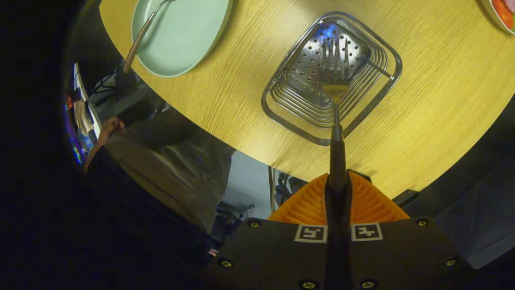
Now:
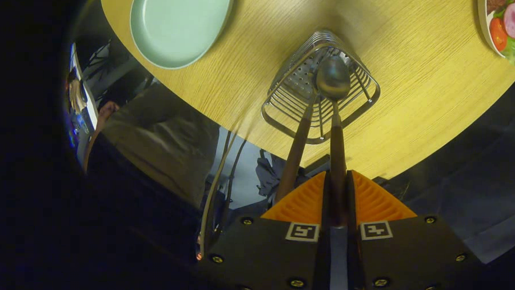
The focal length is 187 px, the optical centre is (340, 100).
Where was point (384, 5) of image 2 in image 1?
out of view
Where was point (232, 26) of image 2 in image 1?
[232, 28]
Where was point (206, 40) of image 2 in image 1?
[206, 45]
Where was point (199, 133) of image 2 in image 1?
[210, 159]
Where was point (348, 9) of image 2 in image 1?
[350, 0]
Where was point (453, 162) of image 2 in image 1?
[484, 164]
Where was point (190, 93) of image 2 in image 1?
[193, 108]
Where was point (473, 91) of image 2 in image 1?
[493, 78]
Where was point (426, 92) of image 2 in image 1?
[447, 83]
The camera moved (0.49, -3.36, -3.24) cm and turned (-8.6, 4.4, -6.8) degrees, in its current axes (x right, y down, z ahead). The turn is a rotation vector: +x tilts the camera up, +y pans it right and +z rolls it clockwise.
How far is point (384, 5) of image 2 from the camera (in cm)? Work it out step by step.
Same point in image 1: out of view, so can't triangulate
Estimated depth ≈ 20.2 cm
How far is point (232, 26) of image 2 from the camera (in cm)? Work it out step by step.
Same point in image 1: (232, 28)
Lens distortion: too large to triangulate
Estimated depth ≈ 19.5 cm
